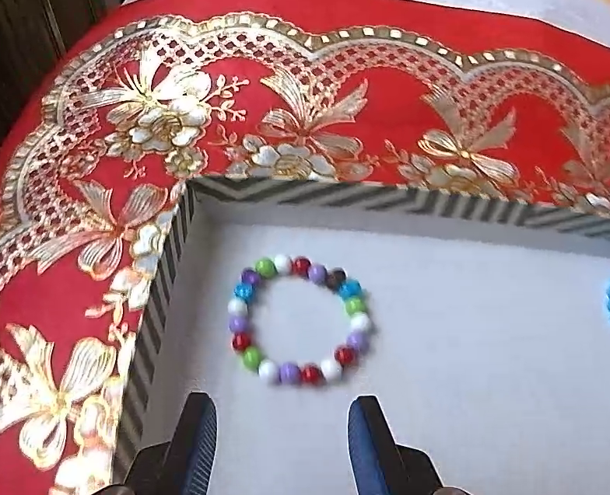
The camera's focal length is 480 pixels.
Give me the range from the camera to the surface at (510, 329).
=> 22.9 centimeters from the camera.
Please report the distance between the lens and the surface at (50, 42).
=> It's about 49.9 centimeters away.
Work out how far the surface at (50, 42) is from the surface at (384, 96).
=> About 44.0 centimeters apart.
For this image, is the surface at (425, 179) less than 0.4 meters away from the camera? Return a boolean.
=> true
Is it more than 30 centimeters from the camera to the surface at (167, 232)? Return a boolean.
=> false
